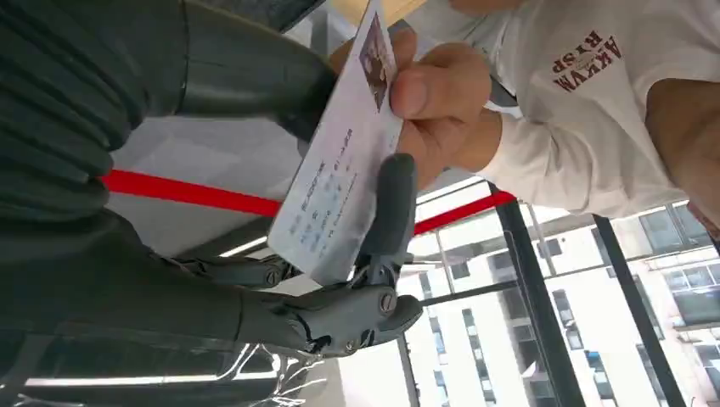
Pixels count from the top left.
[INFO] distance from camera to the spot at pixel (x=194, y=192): 31 inches
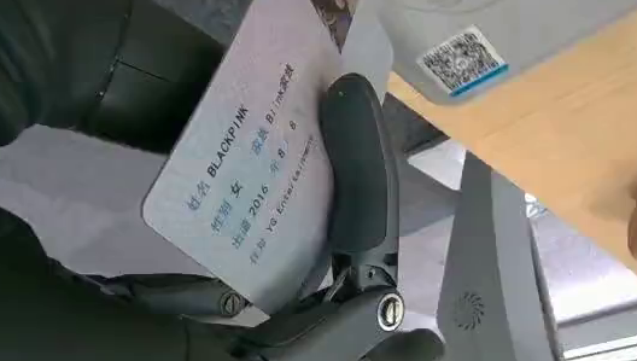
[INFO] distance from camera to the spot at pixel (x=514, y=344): 51 inches
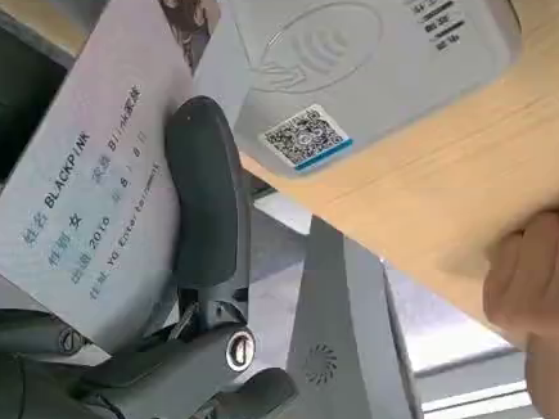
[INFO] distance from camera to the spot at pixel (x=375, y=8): 6 inches
